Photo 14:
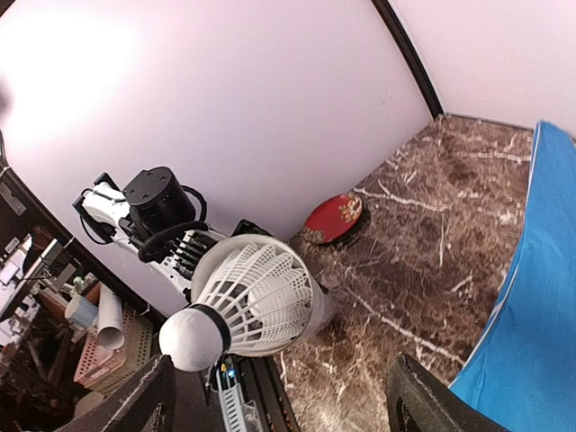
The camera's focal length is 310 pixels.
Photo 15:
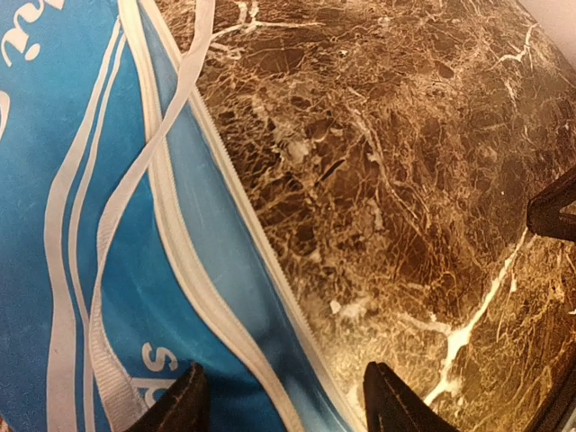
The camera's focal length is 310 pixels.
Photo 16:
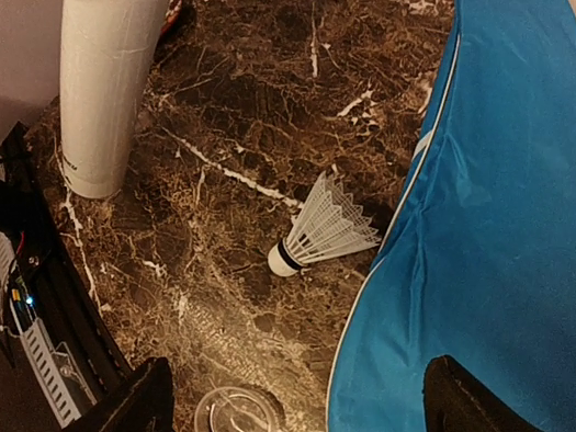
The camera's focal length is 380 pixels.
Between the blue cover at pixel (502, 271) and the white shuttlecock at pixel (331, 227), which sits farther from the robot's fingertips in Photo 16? blue cover
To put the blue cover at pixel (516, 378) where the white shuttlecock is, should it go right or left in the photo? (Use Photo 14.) left
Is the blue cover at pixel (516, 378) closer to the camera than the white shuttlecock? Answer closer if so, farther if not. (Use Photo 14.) farther
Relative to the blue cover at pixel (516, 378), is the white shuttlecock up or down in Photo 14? up
